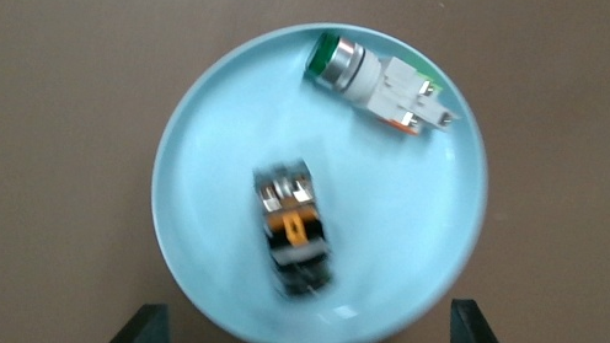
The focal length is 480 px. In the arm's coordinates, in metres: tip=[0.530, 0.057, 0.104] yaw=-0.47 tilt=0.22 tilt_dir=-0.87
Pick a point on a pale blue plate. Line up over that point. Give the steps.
Pale blue plate: pixel (401, 197)
Where the gripper would land: (290, 228)
Error right in the image: about 0.071 m
Error up in the image: about 0.000 m
Image right, in the arm's axes = (cos(yaw), sin(yaw)) = (cos(-0.47), sin(-0.47)) = (0.892, -0.453)
Image up, in the arm's axes = (-sin(yaw), cos(yaw)) = (0.453, 0.892)
Move = error right * image right + error up * image up = 0.071 * (0.892, -0.453) + 0.000 * (0.453, 0.892) = (0.063, -0.032) m
Target = tip + move = (0.530, 0.057) + (0.063, -0.032) = (0.593, 0.025) m
Distance to move = sqrt(0.063^2 + (-0.032)^2) = 0.071 m
Lined up before moving (within 0.02 m)? 0.071 >= 0.02, so no
